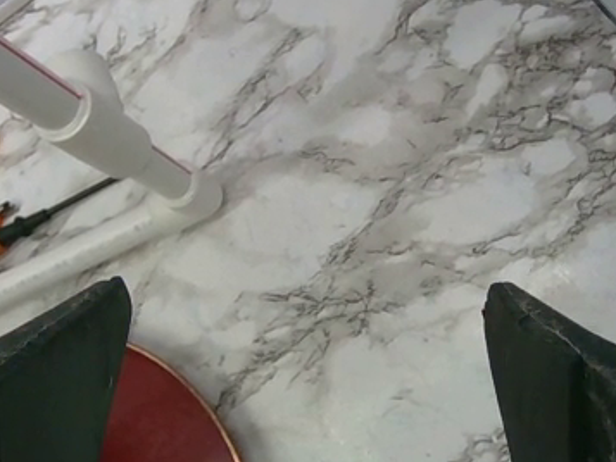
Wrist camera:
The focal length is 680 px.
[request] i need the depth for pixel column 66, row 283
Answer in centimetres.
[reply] 51.7
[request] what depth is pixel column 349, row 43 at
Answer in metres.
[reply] 0.488
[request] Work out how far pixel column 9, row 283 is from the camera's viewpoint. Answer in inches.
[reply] 19.8
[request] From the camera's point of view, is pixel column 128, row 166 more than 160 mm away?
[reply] Yes
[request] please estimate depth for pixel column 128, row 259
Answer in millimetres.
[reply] 506
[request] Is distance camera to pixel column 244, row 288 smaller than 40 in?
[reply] Yes
